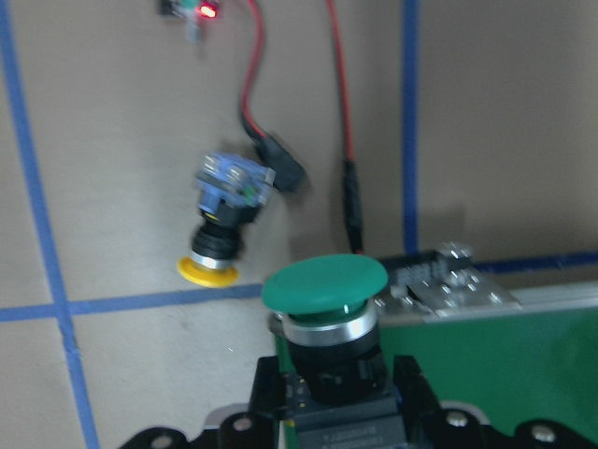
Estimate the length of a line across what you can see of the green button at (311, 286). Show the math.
Real span ~ 3.7 cm
Edge pixels: (263, 296), (385, 271)
Span in pixels = sqrt((385 - 263)**2 + (296 - 271)**2) = 125 px
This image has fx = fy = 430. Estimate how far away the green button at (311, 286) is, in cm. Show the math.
Depth = focal length * real span / span in pixels = 430 * 3.7 / 125 = 12.7 cm
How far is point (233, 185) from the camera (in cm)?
24.2
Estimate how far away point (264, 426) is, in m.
0.111
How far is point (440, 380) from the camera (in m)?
0.239
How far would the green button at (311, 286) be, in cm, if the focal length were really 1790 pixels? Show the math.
Depth = focal length * real span / span in pixels = 1790 * 3.7 / 125 = 53.0 cm
